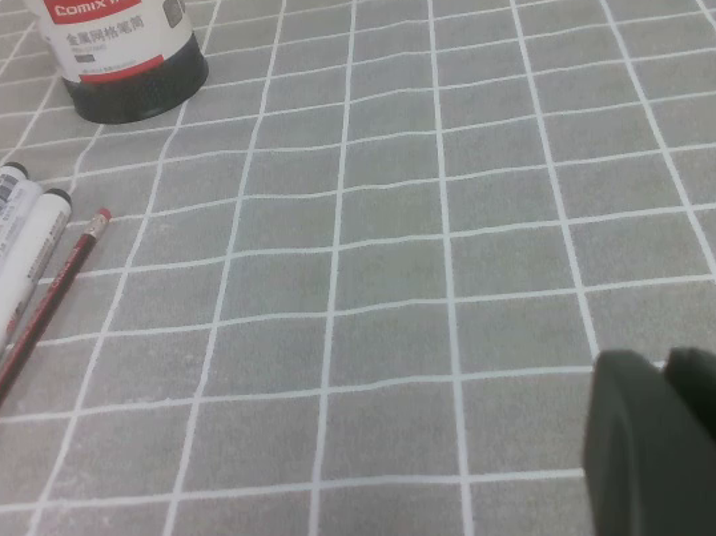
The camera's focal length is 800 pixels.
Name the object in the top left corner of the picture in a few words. a pen holder with a label
Going by depth from the camera, is point 17,4 the nearer one relative to point 658,201? No
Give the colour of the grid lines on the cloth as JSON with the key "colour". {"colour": "white"}
Tell me how far into the scene the holder at pixel 116,32 sits, measured from the camera. In cm, please. Digits only. 43.5
Which is nearer in depth, point 160,61 or point 543,349? point 543,349
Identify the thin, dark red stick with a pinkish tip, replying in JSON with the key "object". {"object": "pencil"}
What distance separates point 527,52 from the camera (cm)? Digits only. 44.4
